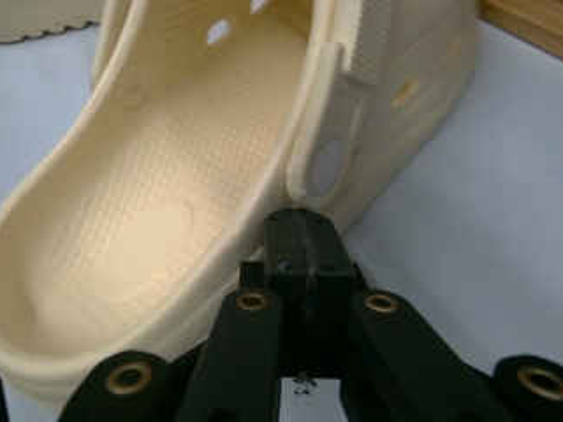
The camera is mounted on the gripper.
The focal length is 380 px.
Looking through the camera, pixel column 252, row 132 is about 18.7 cm away.
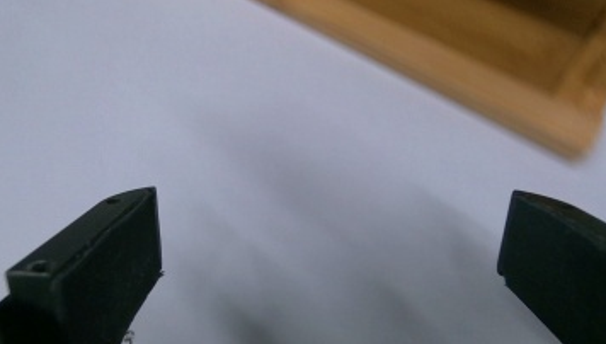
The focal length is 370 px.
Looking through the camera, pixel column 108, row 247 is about 6.7 cm away.
